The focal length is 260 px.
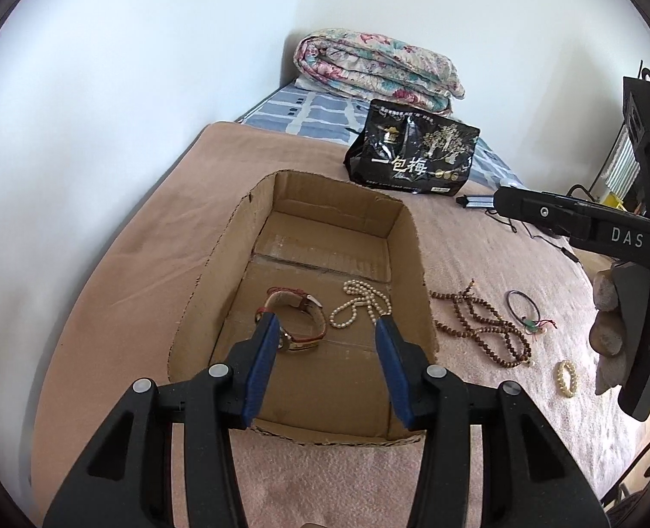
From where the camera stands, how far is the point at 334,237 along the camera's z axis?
31.8 cm

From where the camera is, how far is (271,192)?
0.305 m

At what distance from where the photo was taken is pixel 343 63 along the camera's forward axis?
83.1cm

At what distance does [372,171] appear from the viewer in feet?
1.336

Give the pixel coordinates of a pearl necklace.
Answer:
(368, 299)

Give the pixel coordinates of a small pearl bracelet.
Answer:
(566, 378)

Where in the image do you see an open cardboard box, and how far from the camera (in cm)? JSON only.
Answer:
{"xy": [220, 291], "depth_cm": 20.9}

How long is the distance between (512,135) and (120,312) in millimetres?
2103

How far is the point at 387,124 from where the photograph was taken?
0.362m

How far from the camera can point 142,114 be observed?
0.249m

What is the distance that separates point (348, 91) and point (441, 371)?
3.687 feet

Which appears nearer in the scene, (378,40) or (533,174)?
(378,40)

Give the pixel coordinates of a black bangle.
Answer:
[522,305]

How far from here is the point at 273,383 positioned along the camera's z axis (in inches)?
7.60

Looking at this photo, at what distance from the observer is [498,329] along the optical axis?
0.863 ft

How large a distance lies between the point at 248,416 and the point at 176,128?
0.449 meters

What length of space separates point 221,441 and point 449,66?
4.090 feet

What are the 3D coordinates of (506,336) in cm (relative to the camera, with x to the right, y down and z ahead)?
(22.3, 9.2, 26.3)

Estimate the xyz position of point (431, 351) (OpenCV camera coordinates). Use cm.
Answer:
(7.8, 6.5, 17.7)

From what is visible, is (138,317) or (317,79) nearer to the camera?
(138,317)

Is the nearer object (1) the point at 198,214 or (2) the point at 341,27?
(1) the point at 198,214

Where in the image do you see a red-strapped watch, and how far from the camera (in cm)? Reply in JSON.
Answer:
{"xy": [298, 320], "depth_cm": 23.7}
